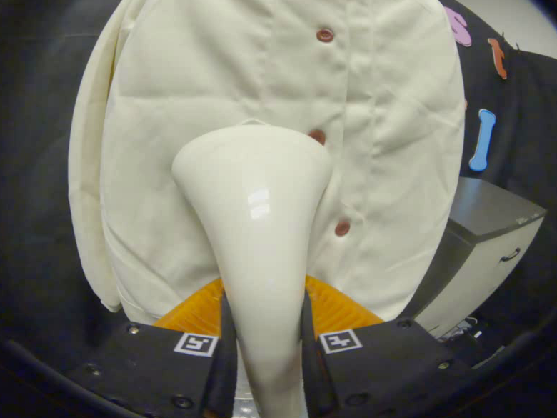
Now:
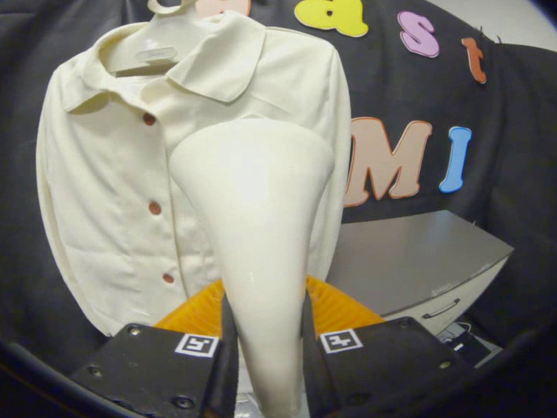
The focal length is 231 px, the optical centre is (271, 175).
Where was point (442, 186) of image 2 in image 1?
[471, 163]
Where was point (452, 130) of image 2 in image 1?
[481, 111]
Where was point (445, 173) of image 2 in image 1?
[474, 151]
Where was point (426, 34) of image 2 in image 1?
[461, 27]
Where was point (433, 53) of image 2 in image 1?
[467, 43]
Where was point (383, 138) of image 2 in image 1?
hidden
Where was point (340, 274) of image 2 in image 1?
hidden
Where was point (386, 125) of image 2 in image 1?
hidden
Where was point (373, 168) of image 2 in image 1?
hidden
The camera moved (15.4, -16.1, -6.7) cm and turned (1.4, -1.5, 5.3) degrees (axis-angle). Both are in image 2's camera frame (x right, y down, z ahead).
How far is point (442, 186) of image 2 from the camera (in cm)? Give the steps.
In image 1: (471, 163)
Lens distortion: too large to triangulate
Depth ≈ 68.7 cm
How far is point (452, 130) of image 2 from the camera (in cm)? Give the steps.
In image 1: (481, 111)
Lens distortion: too large to triangulate
Depth ≈ 62.2 cm
